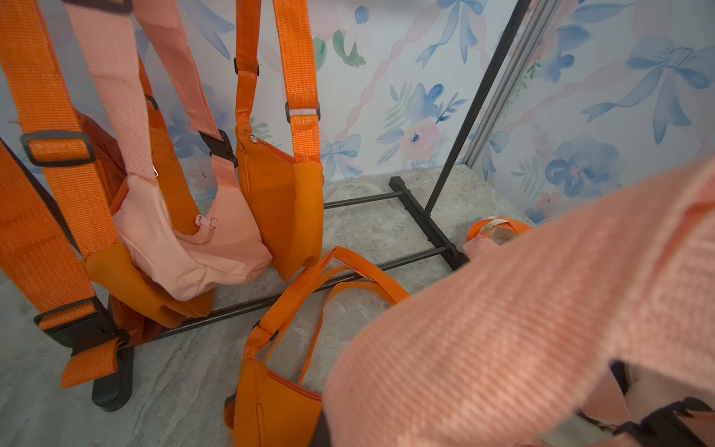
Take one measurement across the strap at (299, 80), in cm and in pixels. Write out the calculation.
True size ≈ 2.6 cm
Endpoints: (285, 82), (316, 79)
Size in the image = √((316 − 285)² + (82 − 79)²) = 31 px
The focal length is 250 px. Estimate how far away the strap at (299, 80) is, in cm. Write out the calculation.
Depth = focal length × true size / size in the image = 250 × 2.6 / 31 = 21.0 cm
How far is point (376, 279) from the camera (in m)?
0.428
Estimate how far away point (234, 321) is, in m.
0.379
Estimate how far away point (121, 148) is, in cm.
20.5
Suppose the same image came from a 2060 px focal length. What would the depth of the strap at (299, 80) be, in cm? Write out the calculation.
Depth = focal length × true size / size in the image = 2060 × 2.6 / 31 = 172.8 cm
